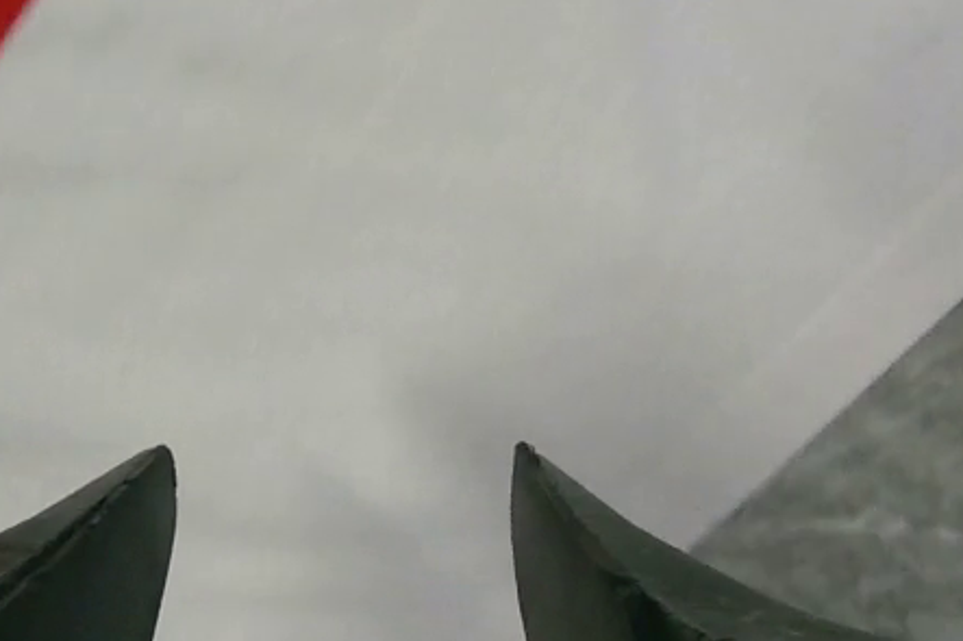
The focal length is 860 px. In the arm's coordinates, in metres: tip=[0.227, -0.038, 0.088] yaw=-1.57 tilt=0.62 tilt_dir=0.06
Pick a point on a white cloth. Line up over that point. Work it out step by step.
White cloth: pixel (379, 166)
Spot straight below the gripper: (364, 360)
Gap right in the picture ≈ 0.004 m
Gap up in the picture ≈ 0.049 m
Picture right, in the arm's axes = (cos(yaw), sin(yaw)) = (cos(-1.57), sin(-1.57)) = (0.001, -1.000)
Picture up, in the arm's axes = (-sin(yaw), cos(yaw)) = (1.000, 0.001)
Move = gap right × picture right + gap up × picture up = 0.004 × (0.001, -1.000) + 0.049 × (1.000, 0.001) = (0.049, -0.004) m
New position = tip + move = (0.227, -0.038) + (0.049, -0.004) = (0.276, -0.042) m
Distance to move = √(0.049² + (-0.004)²) = 0.049 m
Lined up already (within 0.02 m)? 0.049 ≥ 0.02, so no
